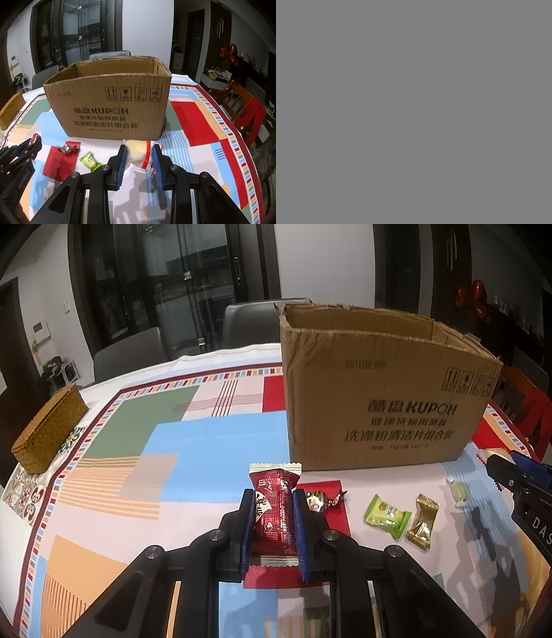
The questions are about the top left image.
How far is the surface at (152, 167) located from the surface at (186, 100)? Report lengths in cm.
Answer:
Close to 32.4cm.
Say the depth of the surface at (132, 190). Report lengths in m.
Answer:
The surface at (132, 190) sits about 0.154m away.
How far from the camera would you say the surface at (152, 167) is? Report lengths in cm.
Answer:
About 10.6cm from the camera.
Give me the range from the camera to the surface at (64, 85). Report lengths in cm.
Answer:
The surface at (64, 85) sits about 13.3cm away.
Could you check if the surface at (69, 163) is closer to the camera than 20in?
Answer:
Yep.
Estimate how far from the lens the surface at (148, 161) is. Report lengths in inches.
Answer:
Roughly 4.1in from the viewpoint.
